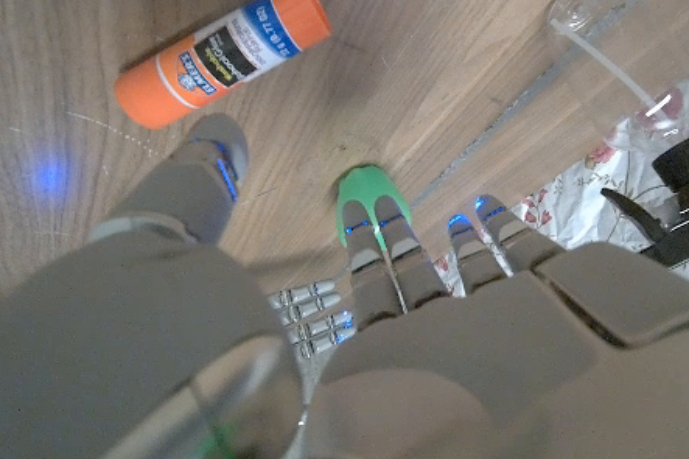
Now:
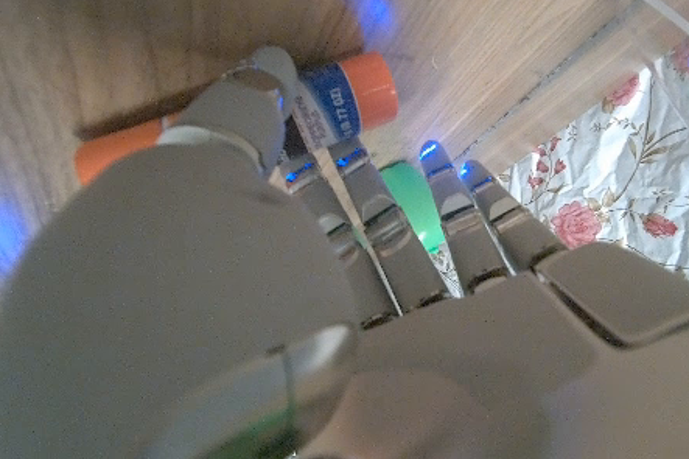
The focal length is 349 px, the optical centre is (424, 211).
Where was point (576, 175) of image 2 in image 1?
[561, 226]
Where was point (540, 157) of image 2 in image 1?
[528, 208]
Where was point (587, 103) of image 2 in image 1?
[567, 155]
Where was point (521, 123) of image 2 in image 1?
[496, 158]
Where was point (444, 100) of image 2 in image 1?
[402, 103]
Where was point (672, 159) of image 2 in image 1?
hidden
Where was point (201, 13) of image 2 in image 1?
out of view
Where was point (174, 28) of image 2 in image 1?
out of view
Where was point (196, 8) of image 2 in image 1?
out of view
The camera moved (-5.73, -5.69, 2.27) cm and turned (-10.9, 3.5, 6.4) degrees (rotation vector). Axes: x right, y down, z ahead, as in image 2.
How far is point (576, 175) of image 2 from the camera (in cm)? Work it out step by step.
Same point in image 1: (561, 226)
Lens distortion: small
With the camera's turn undone = (561, 226) rotated by (10.9, -3.5, -6.4) degrees = (536, 146)
Parallax in x = 536 - 576 = -40 px
Pixels from centre = 536 - 424 = 112 px
Depth = (focal length × move right - pixels from centre × move ahead) / parallax = (349 × (-5.73) - 112 × 2.27) / (-40) = (-1999.77 - 254.24) / (-40) = -2254.01 / (-40) = 56.4 cm
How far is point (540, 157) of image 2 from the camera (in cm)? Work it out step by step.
Same point in image 1: (528, 208)
Lens distortion: small
With the camera's turn undone = (528, 208) rotated by (10.9, -3.5, -6.4) degrees = (503, 131)
Parallax in x = 503 - 540 = -37 px
Pixels from centre = 503 - 424 = 79 px
Depth = (focal length × move right - pixels from centre × move ahead) / parallax = (349 × (-5.73) - 79 × 2.27) / (-37) = (-1999.77 - 179.33) / (-37) = -2179.1 / (-37) = 58.9 cm
